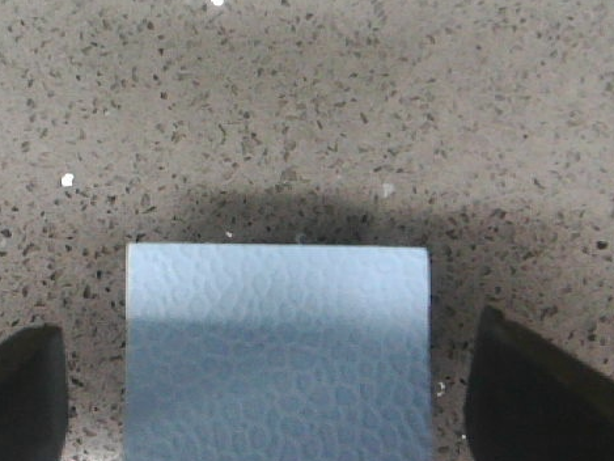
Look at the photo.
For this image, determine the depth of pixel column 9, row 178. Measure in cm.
18.7 centimeters or so.
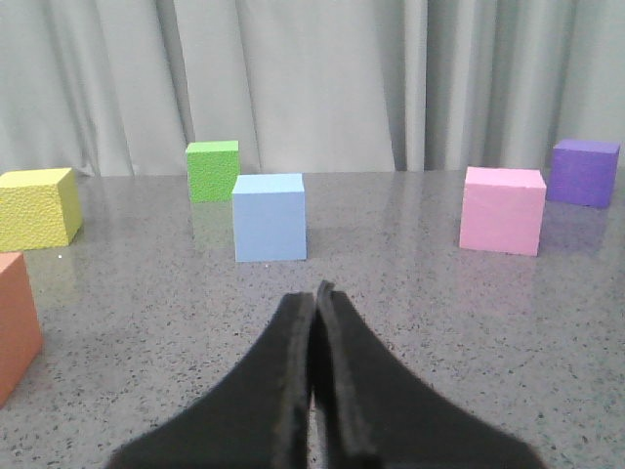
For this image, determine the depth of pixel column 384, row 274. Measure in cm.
38.0 centimeters or so.
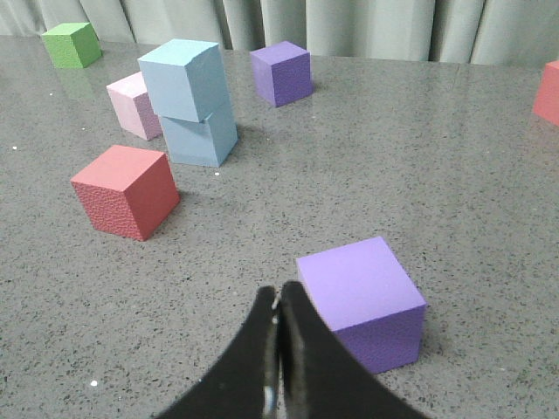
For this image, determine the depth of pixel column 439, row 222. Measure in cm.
38.3 centimeters or so.
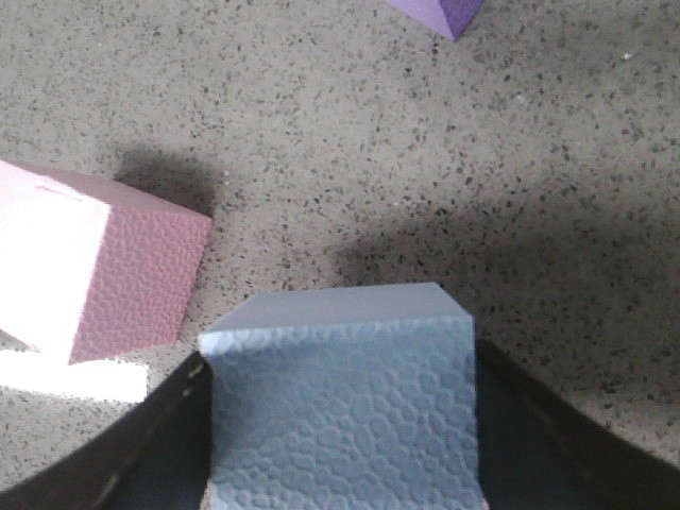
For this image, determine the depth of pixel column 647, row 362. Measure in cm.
17.3 centimeters or so.
